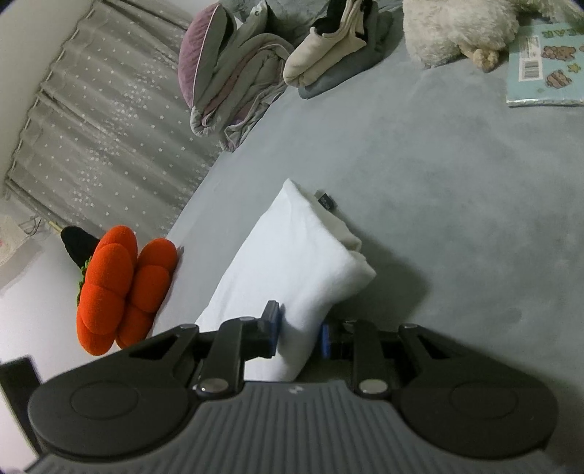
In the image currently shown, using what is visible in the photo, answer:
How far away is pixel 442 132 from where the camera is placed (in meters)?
0.136

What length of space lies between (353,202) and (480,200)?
0.301ft

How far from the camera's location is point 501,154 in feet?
0.311

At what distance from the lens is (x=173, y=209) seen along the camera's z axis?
2.225 m

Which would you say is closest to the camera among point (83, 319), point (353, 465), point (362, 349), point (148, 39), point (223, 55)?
point (353, 465)

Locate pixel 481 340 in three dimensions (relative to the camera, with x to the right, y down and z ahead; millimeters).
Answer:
(65, 33, 73)

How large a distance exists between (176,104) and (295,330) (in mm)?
2313

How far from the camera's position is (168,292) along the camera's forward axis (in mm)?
571

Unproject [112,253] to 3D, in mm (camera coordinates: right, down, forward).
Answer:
(-390, 21, 488)

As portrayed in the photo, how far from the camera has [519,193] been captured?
3.19 inches

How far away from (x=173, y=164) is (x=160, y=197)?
1.006 ft

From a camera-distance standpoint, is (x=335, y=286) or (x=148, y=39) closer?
(x=335, y=286)

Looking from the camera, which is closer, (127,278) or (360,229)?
(360,229)

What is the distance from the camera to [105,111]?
1.662 meters

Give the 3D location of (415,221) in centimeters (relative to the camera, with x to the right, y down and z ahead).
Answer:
(6.1, -1.1, 12.5)

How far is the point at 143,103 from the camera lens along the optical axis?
5.744 feet

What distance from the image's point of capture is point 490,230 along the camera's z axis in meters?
0.089

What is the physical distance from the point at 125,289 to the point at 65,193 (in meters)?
2.269

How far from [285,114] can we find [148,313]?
1.819 feet

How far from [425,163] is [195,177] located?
232.9 centimetres

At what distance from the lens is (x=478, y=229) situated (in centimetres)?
9.4

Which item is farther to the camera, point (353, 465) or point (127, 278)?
point (127, 278)

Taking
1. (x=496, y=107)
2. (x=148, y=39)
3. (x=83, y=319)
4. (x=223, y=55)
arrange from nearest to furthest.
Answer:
(x=496, y=107)
(x=83, y=319)
(x=223, y=55)
(x=148, y=39)
